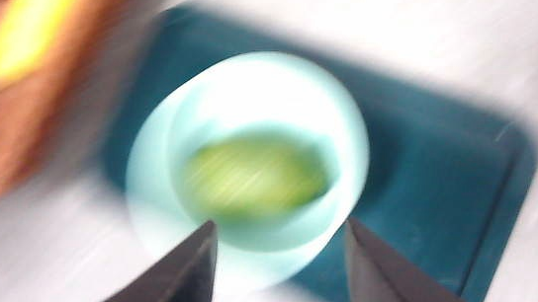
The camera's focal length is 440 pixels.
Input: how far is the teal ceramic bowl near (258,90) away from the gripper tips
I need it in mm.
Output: About 152 millimetres.
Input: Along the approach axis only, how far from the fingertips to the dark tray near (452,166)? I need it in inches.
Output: About 5.7 inches.
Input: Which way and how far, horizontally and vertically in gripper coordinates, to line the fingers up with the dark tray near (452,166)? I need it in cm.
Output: 10.6 centimetres to the right, then 5.0 centimetres down.
